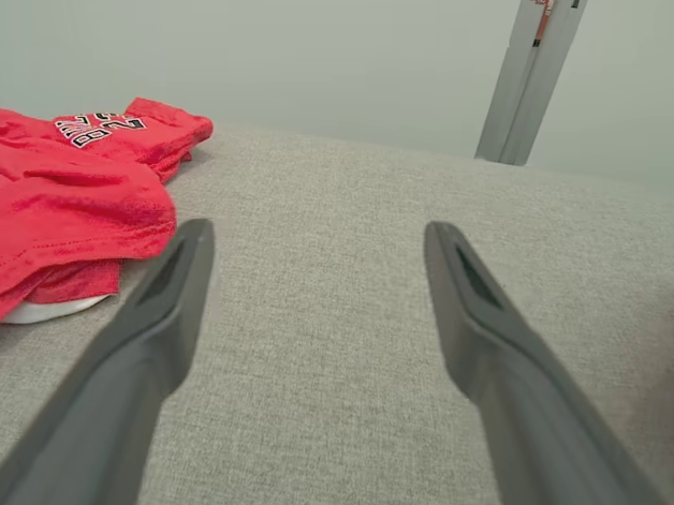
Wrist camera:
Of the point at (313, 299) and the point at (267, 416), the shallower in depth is the point at (267, 416).
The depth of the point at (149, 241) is 275 millimetres.
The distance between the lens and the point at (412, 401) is 241 millimetres.
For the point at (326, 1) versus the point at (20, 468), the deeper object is the point at (326, 1).
